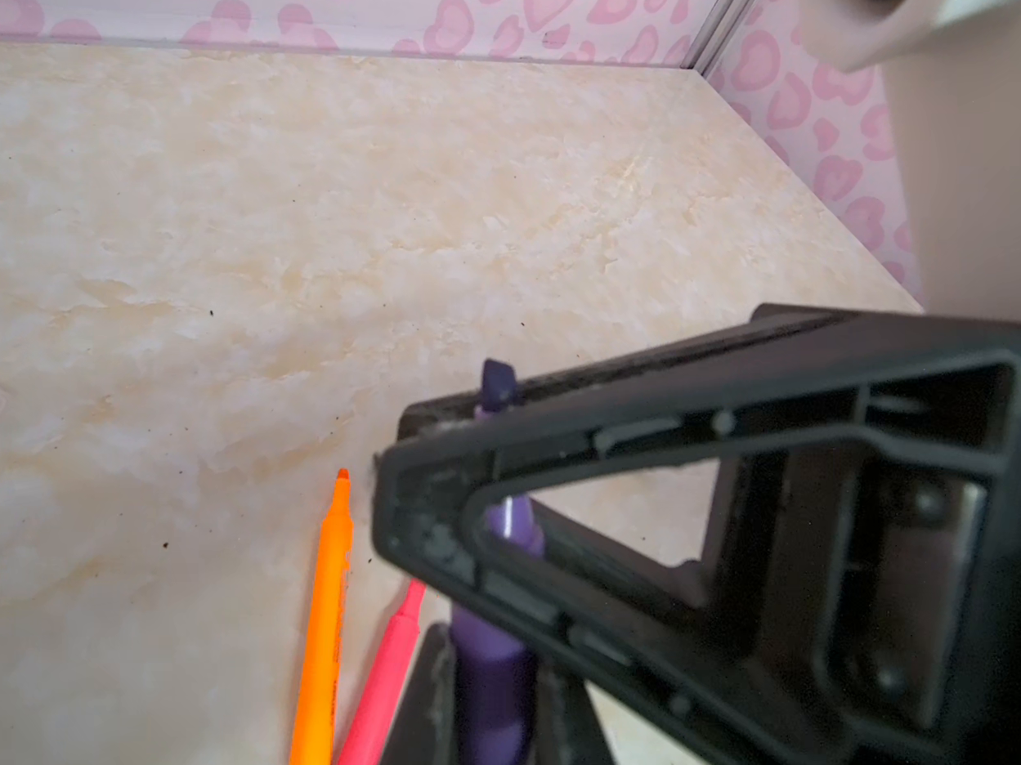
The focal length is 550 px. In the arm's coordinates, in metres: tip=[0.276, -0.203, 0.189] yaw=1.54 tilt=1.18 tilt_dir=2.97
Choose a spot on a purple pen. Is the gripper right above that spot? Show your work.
Purple pen: pixel (493, 657)
Where the gripper would land: (487, 659)
Offset right in the picture ≈ -0.004 m
Offset up in the picture ≈ -0.002 m
Picture right, in the arm's axes = (cos(yaw), sin(yaw)) = (cos(1.54), sin(1.54)) = (0.031, 1.000)
Picture up, in the arm's axes = (-sin(yaw), cos(yaw)) = (-1.000, 0.031)
Move = offset right × picture right + offset up × picture up = -0.004 × (0.031, 1.000) + (-0.002) × (-1.000, 0.031) = (0.002, -0.004) m
Goal = tip + move = (0.276, -0.203) + (0.002, -0.004) = (0.278, -0.207) m
Length of the move = √(0.002² + (-0.004)²) = 0.004 m
Lined up (within 0.02 m)? 0.004 < 0.02, so yes
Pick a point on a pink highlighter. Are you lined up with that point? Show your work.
Pink highlighter: pixel (384, 684)
Where the gripper would land: (487, 659)
Offset right in the picture ≈ 0.009 m, ignoring height (the point only appears left of the landing spot because of the viewpoint)
Offset up in the picture ≈ 0.024 m, ignoring height (the point only appears below the landing spot because of the viewpoint)
Picture right, in the arm's axes = (cos(yaw), sin(yaw)) = (cos(1.54), sin(1.54)) = (0.031, 1.000)
Picture up, in the arm's axes = (-sin(yaw), cos(yaw)) = (-1.000, 0.031)
Move = offset right × picture right + offset up × picture up = 0.009 × (0.031, 1.000) + 0.024 × (-1.000, 0.031) = (-0.024, 0.010) m
Goal = tip + move = (0.276, -0.203) + (-0.024, 0.010) = (0.252, -0.193) m
Length of the move = √((-0.024)² + 0.010²) = 0.026 m
Lined up (within 0.02 m)? 0.026 ≥ 0.02, so no
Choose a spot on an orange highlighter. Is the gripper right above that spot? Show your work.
Orange highlighter: pixel (324, 650)
Where the gripper would land: (487, 659)
Offset right in the picture ≈ -0.017 m
Offset up in the picture ≈ 0.034 m
Picture right, in the arm's axes = (cos(yaw), sin(yaw)) = (cos(1.54), sin(1.54)) = (0.031, 1.000)
Picture up, in the arm's axes = (-sin(yaw), cos(yaw)) = (-1.000, 0.031)
Move = offset right × picture right + offset up × picture up = -0.017 × (0.031, 1.000) + 0.034 × (-1.000, 0.031) = (-0.035, -0.016) m
Goal = tip + move = (0.276, -0.203) + (-0.035, -0.016) = (0.241, -0.219) m
Length of the move = √((-0.035)² + (-0.016)²) = 0.038 m
Lined up (within 0.02 m)? 0.038 ≥ 0.02, so no
